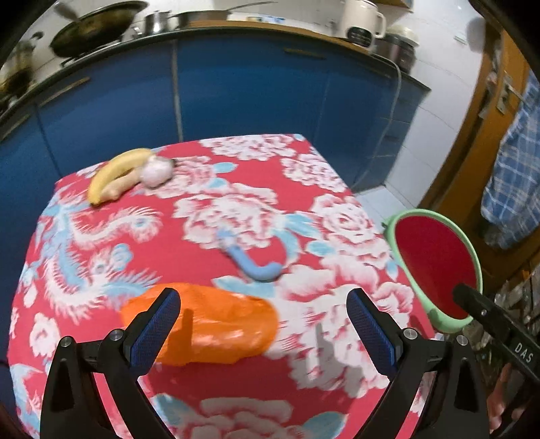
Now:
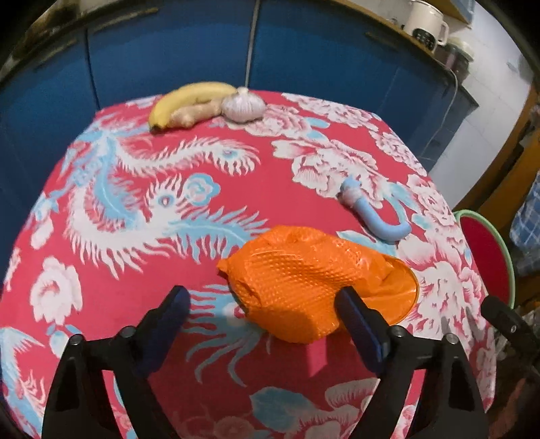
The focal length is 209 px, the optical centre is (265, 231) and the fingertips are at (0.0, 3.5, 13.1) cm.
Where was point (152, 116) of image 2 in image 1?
[89, 193]
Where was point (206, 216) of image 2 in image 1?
[123, 278]
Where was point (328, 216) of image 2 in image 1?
[207, 267]
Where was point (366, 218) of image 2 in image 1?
[238, 263]
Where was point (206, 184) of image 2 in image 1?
[124, 252]
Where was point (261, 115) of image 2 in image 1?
[171, 176]
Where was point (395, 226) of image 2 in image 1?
[265, 267]
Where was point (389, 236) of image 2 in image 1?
[262, 276]
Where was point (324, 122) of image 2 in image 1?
[232, 164]
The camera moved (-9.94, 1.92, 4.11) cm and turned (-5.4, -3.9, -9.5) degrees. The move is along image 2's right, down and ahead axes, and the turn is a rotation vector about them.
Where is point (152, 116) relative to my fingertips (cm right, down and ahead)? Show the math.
Match in image 1: (89, 193)
Lens distortion: too large to triangulate
Estimated depth ≈ 19.3 cm
Right of the camera ≈ -13.4 cm
Down from the camera ≈ -13.6 cm
From the fingertips = (right, down, depth) − fingertips = (-13.4, -13.6, 19.3) − (0.0, 3.5, 13.1) = (-13.4, -17.1, 6.2) cm
Would the fingertips close on that exact spot? no
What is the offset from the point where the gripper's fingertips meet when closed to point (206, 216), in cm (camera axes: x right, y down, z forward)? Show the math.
Match in image 1: (123, 278)
Lens distortion: too large to triangulate
Estimated depth ≈ 15.2 cm
Right of the camera = (x − centre x) × depth ÷ focal length = (206 − 265) × 15.2 ÷ 209 = -4.3 cm
Down from the camera = (y − centre y) × depth ÷ focal length = (216 − 231) × 15.2 ÷ 209 = -1.1 cm
From the fingertips = (right, down, depth) − fingertips = (-4.3, -1.1, 15.2) − (0.0, 3.5, 13.1) = (-4.3, -4.6, 2.1) cm
Would the fingertips close on that exact spot? no
